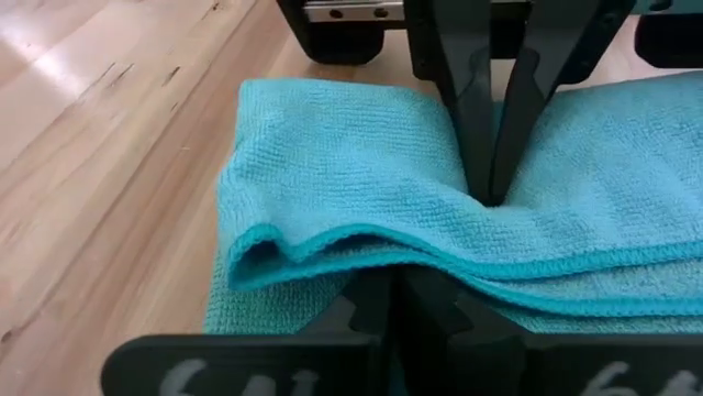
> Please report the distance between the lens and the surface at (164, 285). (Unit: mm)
108
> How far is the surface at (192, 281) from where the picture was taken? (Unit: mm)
109
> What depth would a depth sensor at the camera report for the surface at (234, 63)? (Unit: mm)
182
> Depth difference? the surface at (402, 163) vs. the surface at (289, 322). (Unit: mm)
20
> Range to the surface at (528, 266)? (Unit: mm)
95
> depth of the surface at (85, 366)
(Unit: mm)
94
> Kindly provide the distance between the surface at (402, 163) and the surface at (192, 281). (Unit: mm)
75
